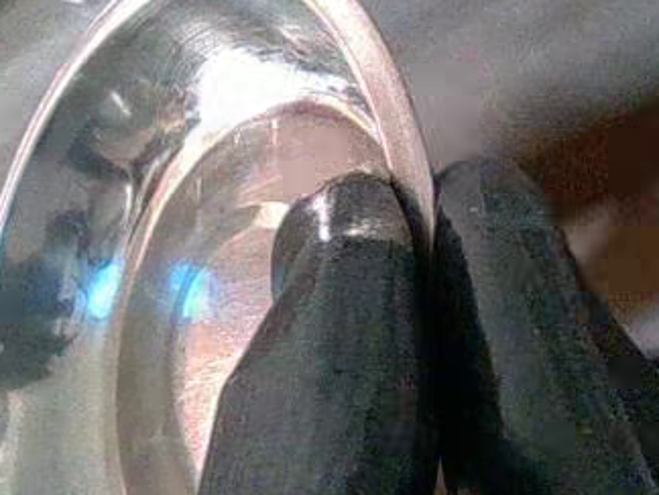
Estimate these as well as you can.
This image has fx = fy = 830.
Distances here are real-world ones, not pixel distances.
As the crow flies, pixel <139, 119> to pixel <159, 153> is 0.01m.
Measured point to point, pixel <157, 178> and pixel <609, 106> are 0.13m apart.
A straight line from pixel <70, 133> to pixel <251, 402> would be 0.13m long.
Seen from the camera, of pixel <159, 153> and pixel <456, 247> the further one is pixel <159, 153>.
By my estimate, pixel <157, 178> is 0.19m from the camera.
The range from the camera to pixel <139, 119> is 0.18m.
